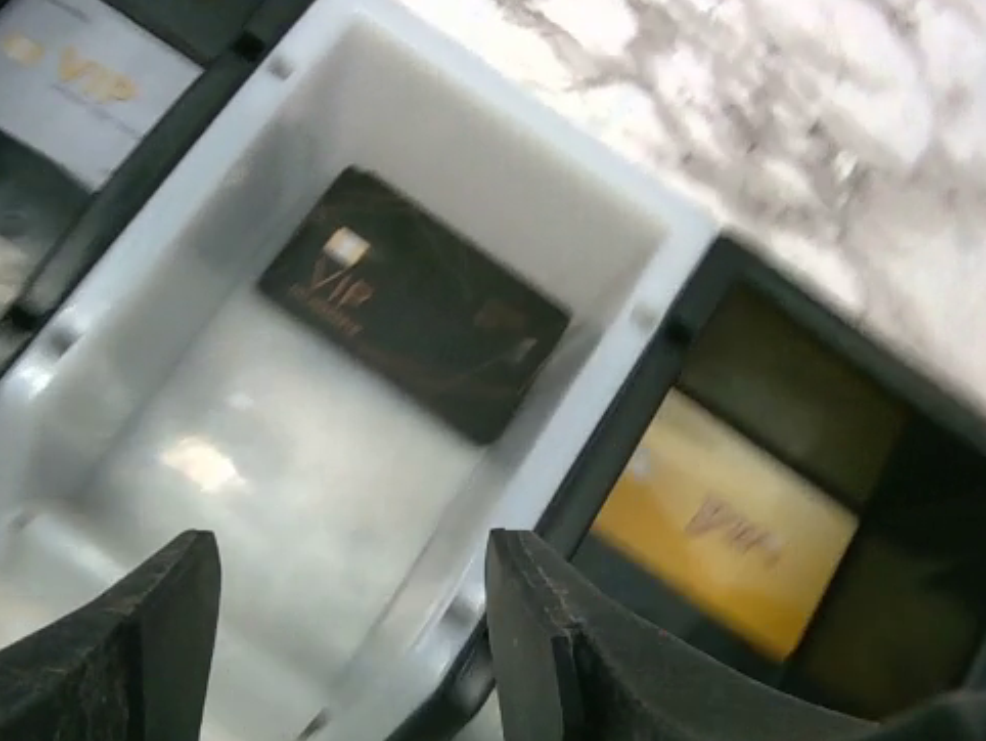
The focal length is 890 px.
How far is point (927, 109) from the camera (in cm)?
34.3
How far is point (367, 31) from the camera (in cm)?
23.2
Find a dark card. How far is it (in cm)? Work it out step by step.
Position in the image: (379, 277)
Opposite edges: (372, 367), (463, 238)
Size in the image = sqrt((463 - 372)**2 + (367 - 238)**2) = 158 px
Real size ~ 5.3 cm
Depth = focal length * real size / size in the image = 890 * 5.3 / 158 = 29.9 cm
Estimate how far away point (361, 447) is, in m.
0.29
